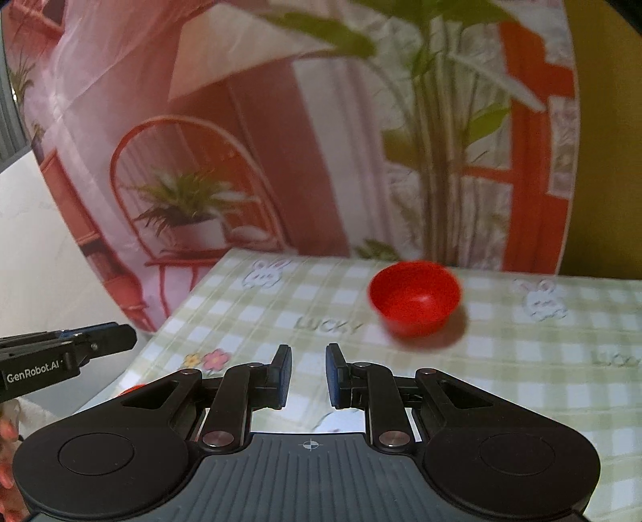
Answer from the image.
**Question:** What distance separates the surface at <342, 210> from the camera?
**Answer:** Roughly 51.6 centimetres from the viewpoint.

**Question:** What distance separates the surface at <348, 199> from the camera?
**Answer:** Roughly 49.3 centimetres from the viewpoint.

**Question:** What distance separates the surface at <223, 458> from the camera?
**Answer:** Roughly 5.0 centimetres from the viewpoint.

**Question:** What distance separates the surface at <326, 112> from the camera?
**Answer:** Roughly 38.8 centimetres from the viewpoint.

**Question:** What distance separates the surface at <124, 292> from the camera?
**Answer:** Roughly 88.6 centimetres from the viewpoint.

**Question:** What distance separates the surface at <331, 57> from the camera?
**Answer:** Roughly 32.1 centimetres from the viewpoint.

